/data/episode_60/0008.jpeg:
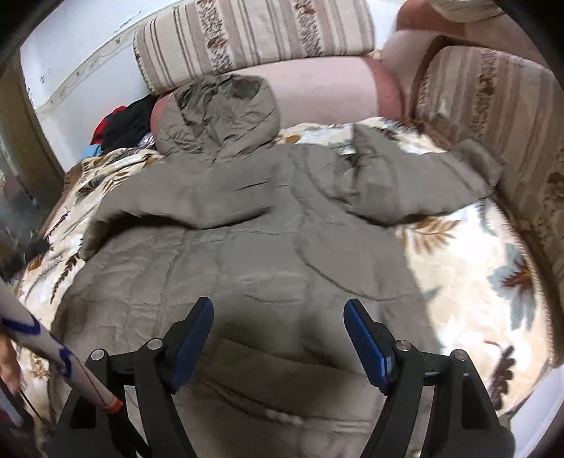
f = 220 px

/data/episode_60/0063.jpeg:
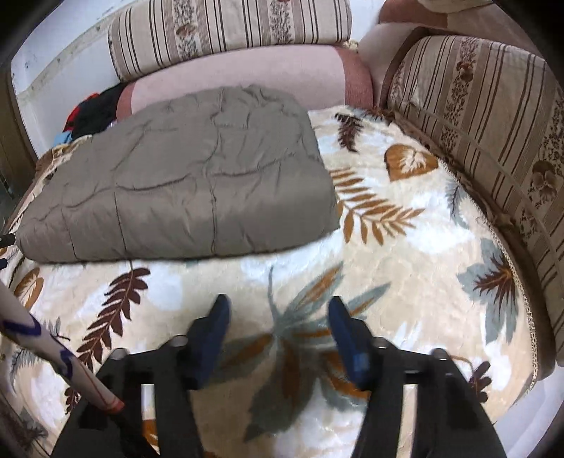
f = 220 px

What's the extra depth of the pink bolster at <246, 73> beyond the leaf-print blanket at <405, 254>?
roughly 24 cm
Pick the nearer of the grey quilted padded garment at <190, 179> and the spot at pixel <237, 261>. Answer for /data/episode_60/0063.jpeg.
the grey quilted padded garment at <190, 179>
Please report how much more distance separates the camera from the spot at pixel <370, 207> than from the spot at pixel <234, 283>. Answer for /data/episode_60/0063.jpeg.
roughly 5 cm
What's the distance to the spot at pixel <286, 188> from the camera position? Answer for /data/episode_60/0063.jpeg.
roughly 16 cm
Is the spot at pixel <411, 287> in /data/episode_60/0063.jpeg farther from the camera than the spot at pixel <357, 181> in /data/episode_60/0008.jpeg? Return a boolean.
false
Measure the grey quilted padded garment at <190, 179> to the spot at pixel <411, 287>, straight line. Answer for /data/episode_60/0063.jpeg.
roughly 22 cm
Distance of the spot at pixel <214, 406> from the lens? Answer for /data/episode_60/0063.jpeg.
roughly 13 cm
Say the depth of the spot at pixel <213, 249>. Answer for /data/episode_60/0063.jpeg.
roughly 19 cm
